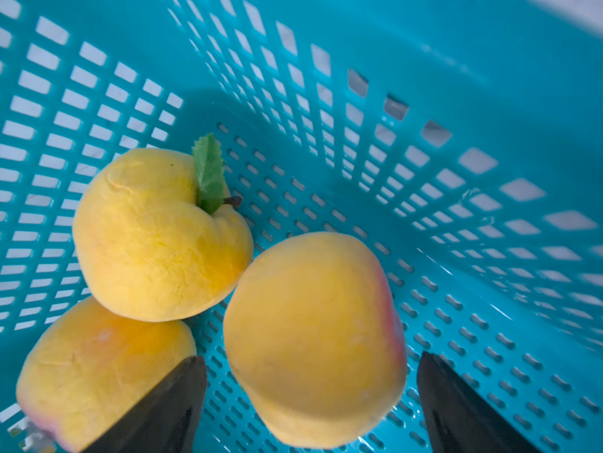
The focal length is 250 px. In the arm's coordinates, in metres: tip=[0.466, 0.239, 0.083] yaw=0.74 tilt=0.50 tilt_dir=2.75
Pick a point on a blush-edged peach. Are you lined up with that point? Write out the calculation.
Blush-edged peach: pixel (313, 337)
Going straight down, the gripper lands at: (312, 371)
Error right in the picture ≈ 0.002 m
Error up in the picture ≈ 0.016 m
Picture right, in the arm's axes = (cos(yaw), sin(yaw)) = (cos(0.74), sin(0.74)) = (0.738, 0.674)
Picture up, in the arm's axes = (-sin(yaw), cos(yaw)) = (-0.674, 0.738)
Move = error right × picture right + error up × picture up = 0.002 × (0.738, 0.674) + 0.016 × (-0.674, 0.738) = (-0.009, 0.013) m
Target = tip + move = (0.466, 0.239) + (-0.009, 0.013) = (0.457, 0.252) m
Distance to move = √((-0.009)² + 0.013²) = 0.016 m
Lined up (within 0.02 m)? 0.016 < 0.02, so yes
